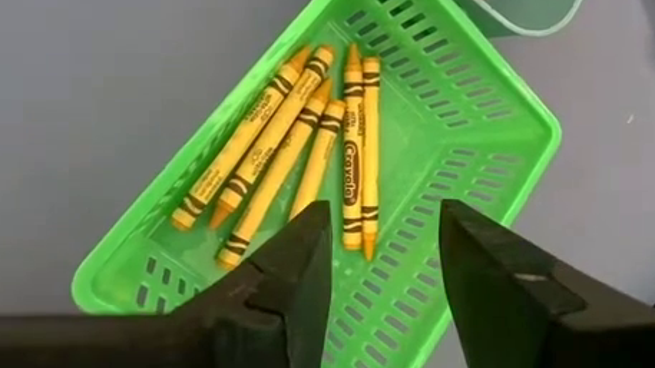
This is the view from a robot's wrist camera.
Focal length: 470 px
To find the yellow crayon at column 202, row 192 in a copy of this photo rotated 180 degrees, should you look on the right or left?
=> right
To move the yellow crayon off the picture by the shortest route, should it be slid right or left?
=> left
